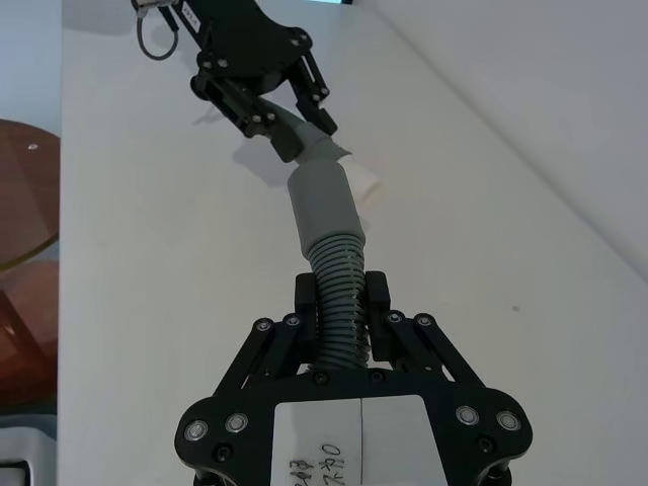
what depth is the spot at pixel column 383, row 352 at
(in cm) 15 cm
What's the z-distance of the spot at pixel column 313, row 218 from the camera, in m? 0.18 m
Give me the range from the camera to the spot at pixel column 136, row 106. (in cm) 47 cm
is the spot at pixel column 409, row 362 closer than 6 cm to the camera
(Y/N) N
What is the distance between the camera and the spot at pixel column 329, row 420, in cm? 11 cm
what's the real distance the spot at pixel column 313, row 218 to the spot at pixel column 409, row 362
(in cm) 7 cm
